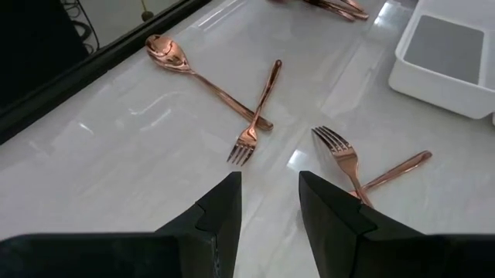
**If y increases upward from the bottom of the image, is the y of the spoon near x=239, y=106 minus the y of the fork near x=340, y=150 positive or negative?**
positive

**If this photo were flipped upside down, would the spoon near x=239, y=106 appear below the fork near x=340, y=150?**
yes

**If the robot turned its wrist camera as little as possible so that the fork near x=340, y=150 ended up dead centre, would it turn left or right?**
right

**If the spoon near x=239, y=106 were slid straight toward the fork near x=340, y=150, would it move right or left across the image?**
right

